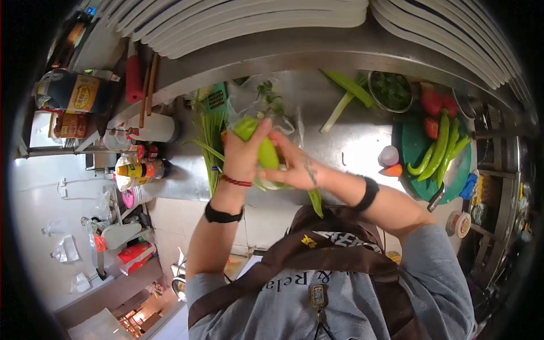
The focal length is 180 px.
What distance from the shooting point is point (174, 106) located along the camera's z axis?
2.106ft

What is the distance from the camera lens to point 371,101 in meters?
0.490

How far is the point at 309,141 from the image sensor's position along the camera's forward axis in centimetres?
56.5

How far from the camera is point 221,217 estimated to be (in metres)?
0.294

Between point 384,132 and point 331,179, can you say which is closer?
point 331,179

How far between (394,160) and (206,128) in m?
0.673

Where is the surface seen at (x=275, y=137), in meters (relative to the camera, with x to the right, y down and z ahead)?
(-0.005, -0.075, 0.325)

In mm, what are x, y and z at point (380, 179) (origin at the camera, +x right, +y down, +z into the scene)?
(354, 7, 534)

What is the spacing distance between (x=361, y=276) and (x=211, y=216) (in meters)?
0.262

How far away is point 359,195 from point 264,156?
0.184 m

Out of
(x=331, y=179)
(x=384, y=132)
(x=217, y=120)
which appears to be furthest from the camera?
(x=217, y=120)

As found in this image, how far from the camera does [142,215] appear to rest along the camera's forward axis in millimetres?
1760

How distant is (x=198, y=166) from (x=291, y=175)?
0.509m

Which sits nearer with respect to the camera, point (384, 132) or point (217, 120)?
point (384, 132)

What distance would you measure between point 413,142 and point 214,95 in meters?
0.761

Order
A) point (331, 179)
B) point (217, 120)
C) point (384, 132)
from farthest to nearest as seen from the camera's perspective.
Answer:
1. point (217, 120)
2. point (384, 132)
3. point (331, 179)

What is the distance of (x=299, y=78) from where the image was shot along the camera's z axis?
50.3cm

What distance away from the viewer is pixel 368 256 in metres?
0.235

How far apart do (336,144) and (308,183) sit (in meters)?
0.316

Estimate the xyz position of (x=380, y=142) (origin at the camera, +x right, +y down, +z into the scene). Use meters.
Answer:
(0.355, -0.120, 0.523)

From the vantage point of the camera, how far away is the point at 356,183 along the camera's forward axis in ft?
0.912

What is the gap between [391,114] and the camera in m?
0.503

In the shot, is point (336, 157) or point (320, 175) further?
point (336, 157)
